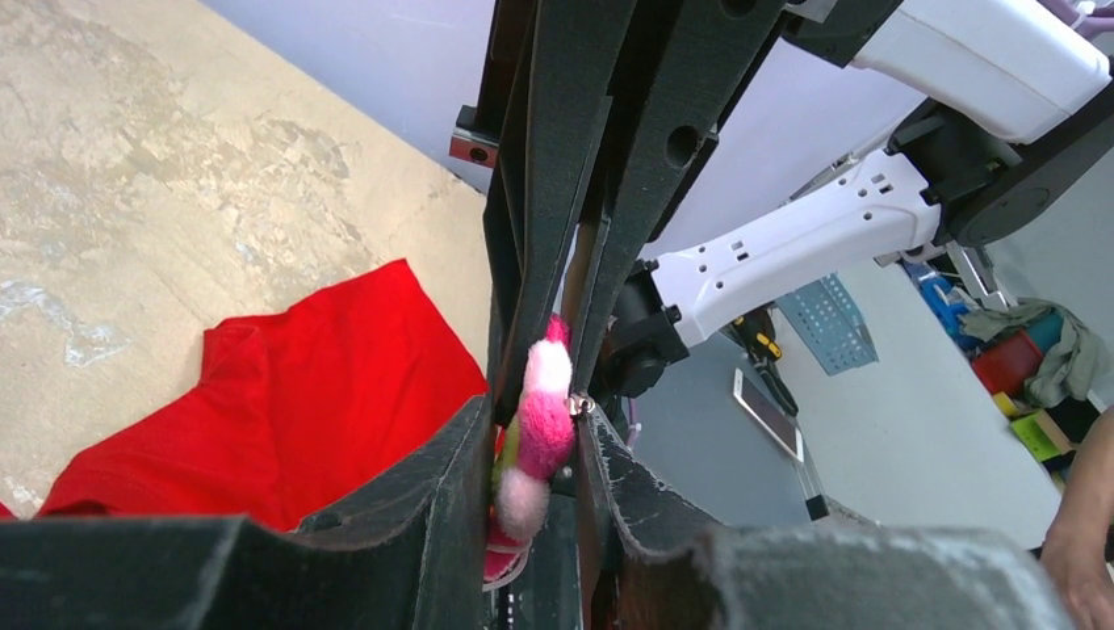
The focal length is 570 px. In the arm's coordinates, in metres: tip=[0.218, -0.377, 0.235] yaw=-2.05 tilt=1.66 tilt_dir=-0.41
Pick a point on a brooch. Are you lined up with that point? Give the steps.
Brooch: pixel (541, 418)
Going straight down, the gripper lands at: (536, 410)
Offset right in the image: about -0.010 m
Offset up in the image: about -0.016 m
Image right, in the arm's axes = (cos(yaw), sin(yaw)) = (cos(-2.05), sin(-2.05)) = (-0.461, -0.887)
Image up, in the arm's axes = (-sin(yaw), cos(yaw)) = (0.887, -0.461)
Move = offset right * image right + offset up * image up = -0.010 * (-0.461, -0.887) + (-0.016) * (0.887, -0.461) = (-0.010, 0.016) m
Goal = tip + move = (0.218, -0.377) + (-0.010, 0.016) = (0.208, -0.361) m
Distance to move = sqrt((-0.010)^2 + 0.016^2) = 0.019 m
Lined up (within 0.02 m)? 0.019 < 0.02, so yes
